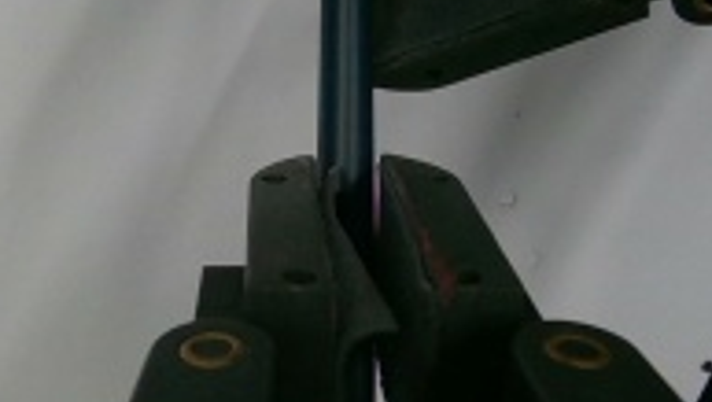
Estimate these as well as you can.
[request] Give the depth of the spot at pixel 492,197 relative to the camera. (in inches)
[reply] The depth is 7.1 inches.
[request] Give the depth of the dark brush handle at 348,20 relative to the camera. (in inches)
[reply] The depth is 3.6 inches.
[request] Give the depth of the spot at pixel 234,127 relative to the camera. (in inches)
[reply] The depth is 6.8 inches.
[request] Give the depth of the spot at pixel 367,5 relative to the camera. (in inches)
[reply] The depth is 3.7 inches.
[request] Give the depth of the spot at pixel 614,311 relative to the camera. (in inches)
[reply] The depth is 7.3 inches.
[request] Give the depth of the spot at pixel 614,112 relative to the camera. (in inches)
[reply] The depth is 7.1 inches.
